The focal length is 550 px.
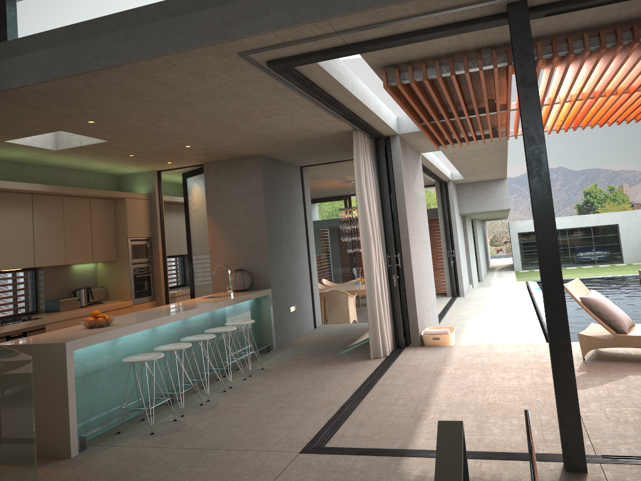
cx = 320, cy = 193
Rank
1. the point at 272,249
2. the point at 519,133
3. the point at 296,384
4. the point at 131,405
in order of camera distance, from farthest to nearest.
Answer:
1. the point at 272,249
2. the point at 519,133
3. the point at 296,384
4. the point at 131,405

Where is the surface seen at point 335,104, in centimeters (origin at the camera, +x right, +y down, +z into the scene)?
(16, -92, 571)

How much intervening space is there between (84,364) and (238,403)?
5.02 ft

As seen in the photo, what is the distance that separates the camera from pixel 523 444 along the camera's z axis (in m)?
3.87

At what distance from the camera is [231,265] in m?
8.58

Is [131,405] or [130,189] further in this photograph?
[130,189]

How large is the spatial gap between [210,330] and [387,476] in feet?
11.2

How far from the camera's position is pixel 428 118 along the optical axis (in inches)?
251

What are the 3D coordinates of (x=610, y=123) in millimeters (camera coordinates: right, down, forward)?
(3938, -965, 7524)

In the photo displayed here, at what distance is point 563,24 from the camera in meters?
4.10

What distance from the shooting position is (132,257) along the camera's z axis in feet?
28.0

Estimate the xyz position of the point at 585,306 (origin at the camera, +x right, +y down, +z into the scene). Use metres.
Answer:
(2.92, 1.24, 6.09)

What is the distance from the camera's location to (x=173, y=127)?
6225 millimetres

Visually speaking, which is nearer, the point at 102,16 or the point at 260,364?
the point at 102,16

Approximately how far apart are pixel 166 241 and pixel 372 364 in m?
4.75

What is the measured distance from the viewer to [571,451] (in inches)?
132

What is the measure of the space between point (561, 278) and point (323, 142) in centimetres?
496

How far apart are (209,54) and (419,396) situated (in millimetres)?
3642

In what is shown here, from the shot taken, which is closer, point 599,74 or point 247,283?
point 599,74

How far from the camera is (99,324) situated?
5.23 m

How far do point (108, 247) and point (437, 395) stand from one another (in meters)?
5.45

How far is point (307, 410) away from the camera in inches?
200

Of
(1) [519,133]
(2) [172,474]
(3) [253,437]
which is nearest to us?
(2) [172,474]
